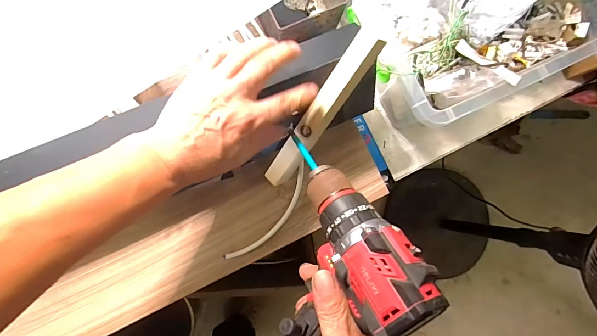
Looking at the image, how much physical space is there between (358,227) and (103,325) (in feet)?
1.192

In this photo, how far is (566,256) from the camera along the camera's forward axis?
0.686m

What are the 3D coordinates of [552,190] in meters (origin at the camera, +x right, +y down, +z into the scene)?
(0.970, 0.085, 1.292)

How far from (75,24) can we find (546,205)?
5.104 feet

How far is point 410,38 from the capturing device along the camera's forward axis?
49.3 cm

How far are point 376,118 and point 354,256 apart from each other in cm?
31.4

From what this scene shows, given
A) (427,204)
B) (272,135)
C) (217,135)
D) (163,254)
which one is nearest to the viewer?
(217,135)

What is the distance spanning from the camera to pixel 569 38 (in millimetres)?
496

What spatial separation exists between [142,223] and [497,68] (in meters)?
0.488

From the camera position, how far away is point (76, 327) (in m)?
0.424

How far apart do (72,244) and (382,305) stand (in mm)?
212

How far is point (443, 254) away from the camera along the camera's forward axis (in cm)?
121.6

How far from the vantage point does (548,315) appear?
1.227m

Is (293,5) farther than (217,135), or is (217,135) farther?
(293,5)

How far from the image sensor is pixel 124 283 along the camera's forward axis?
0.432 metres

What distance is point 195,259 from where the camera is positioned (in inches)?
17.55

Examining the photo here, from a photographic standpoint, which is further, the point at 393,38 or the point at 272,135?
the point at 393,38

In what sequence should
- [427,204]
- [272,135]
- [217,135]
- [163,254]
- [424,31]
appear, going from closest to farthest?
[217,135] → [272,135] → [163,254] → [424,31] → [427,204]

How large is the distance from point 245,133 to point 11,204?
167 millimetres

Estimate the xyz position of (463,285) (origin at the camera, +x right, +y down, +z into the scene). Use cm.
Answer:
(60.4, 43.1, 124.1)

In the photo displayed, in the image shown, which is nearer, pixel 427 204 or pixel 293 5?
pixel 293 5

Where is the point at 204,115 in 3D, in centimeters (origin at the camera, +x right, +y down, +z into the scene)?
(-8.0, -4.5, 29.0)

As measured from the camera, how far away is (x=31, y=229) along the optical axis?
0.672 ft
